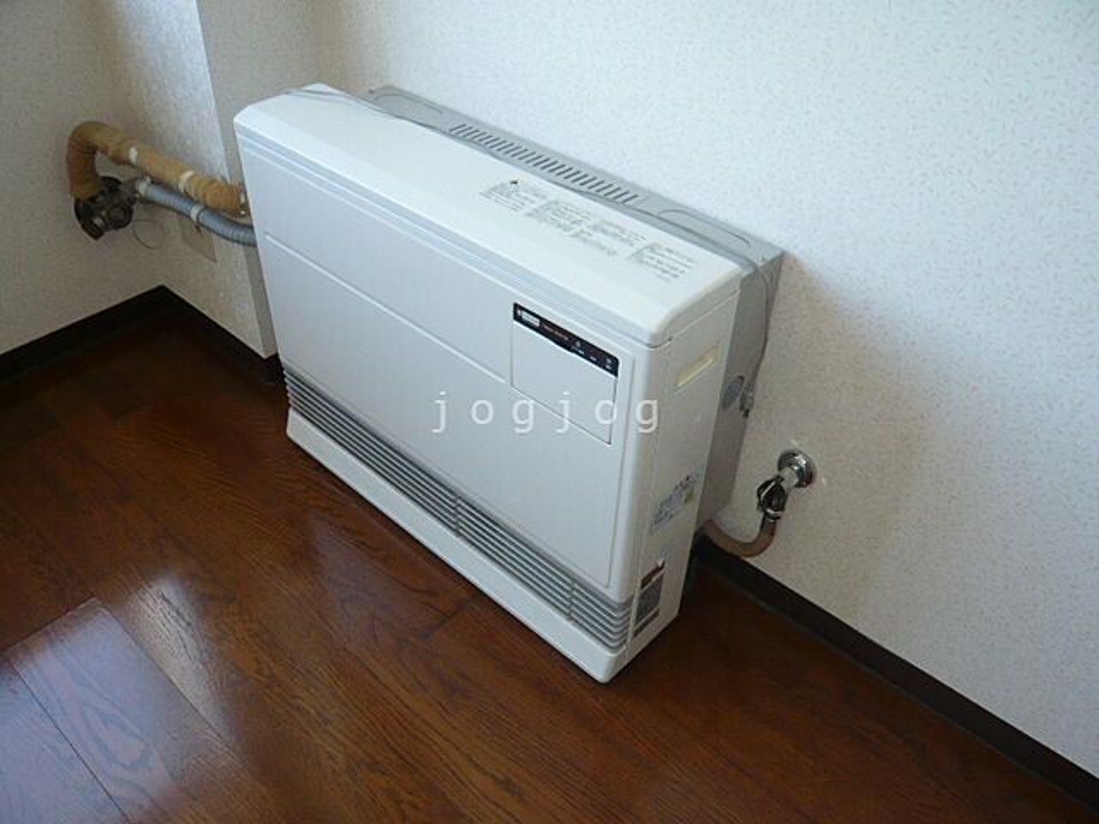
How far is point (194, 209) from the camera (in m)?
1.599
